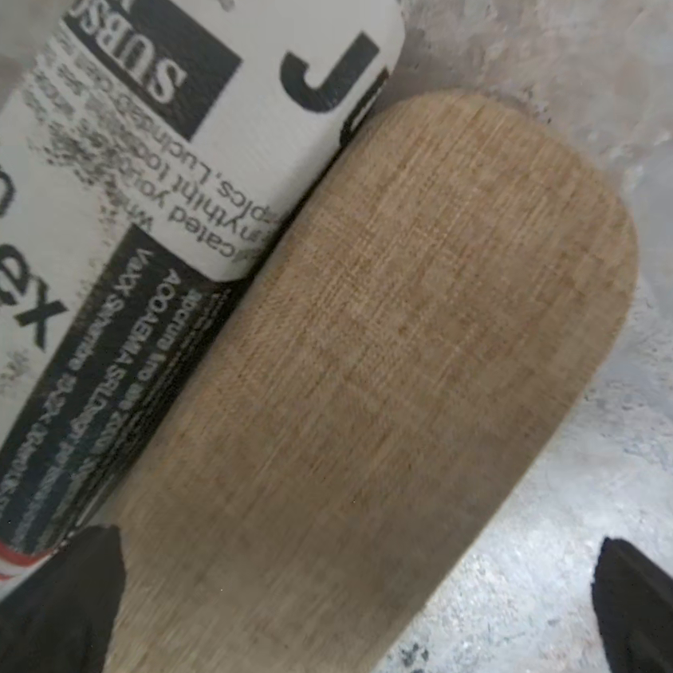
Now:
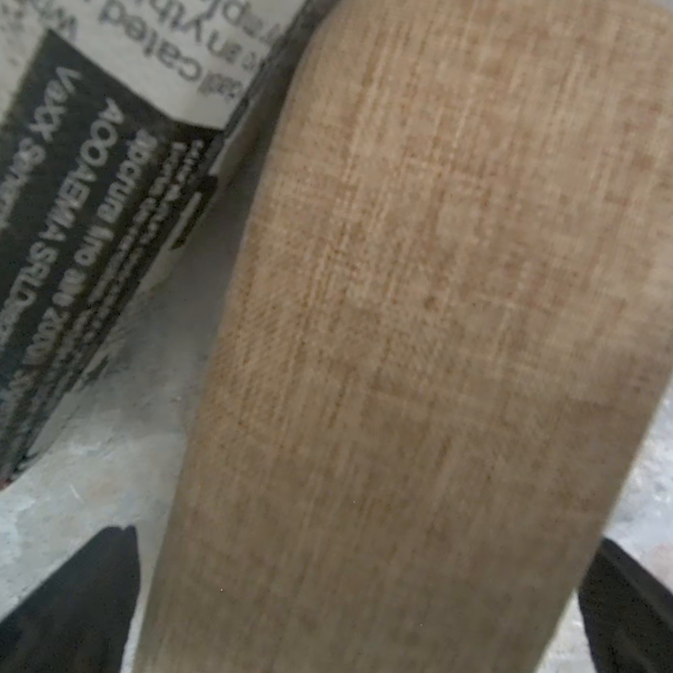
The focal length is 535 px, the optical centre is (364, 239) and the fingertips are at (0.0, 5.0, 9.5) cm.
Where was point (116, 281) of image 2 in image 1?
[162, 389]
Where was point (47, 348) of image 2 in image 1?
[109, 441]
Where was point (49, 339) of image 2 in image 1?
[112, 433]
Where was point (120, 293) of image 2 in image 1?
[162, 396]
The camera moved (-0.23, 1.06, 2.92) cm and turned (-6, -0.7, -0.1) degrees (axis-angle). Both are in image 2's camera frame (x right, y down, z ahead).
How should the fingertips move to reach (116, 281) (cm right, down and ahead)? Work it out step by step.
In image 1: (162, 389)
Lens distortion: small
With the camera's turn undone = (162, 389) rotated by (6, 0.7, 0.1) degrees = (174, 329)
Disparity in x = 174 - 116 = 58 px
Pixels from centre = 174 - 364 = -190 px
Depth = (focal length * move right - pixels from centre * move ahead) / disparity = (535 * (-0.23) - (-190) * 2.92) / 58 = (-123.05 - (-554.8)) / 58 = 431.75 / 58 = 7.4 cm
Right of the camera = (x - centre x) * depth / focal length = (116 - 364) * 7.4 / 535 = -3.4 cm
Down from the camera = (y - centre y) * depth / focal length = (281 - 239) * 7.4 / 535 = 0.6 cm
From the fingertips = (right, down, depth) - fingertips = (-3.4, 0.6, 7.4) - (0.0, 5.0, 9.5) = (-3.4, -4.4, -2.1) cm
Between the fingers? no
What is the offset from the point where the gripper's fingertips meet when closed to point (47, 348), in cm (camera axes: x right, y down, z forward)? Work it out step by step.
In image 1: (109, 441)
Lens distortion: small
With the camera's turn undone = (109, 441) rotated by (6, 0.7, 0.1) degrees = (125, 378)
Disparity in x = 125 - 47 = 78 px
Pixels from centre = 125 - 364 = -239 px
Depth = (focal length * move right - pixels from centre * move ahead) / disparity = (535 * (-0.23) - (-239) * 2.92) / 78 = (-123.05 - (-697.88)) / 78 = 574.83 / 78 = 7.4 cm
Right of the camera = (x - centre x) * depth / focal length = (47 - 364) * 7.4 / 535 = -4.4 cm
Down from the camera = (y - centre y) * depth / focal length = (348 - 239) * 7.4 / 535 = 1.5 cm
From the fingertips = (right, down, depth) - fingertips = (-4.4, 1.5, 7.4) - (0.0, 5.0, 9.5) = (-4.4, -3.5, -2.1) cm
Between the fingers? no
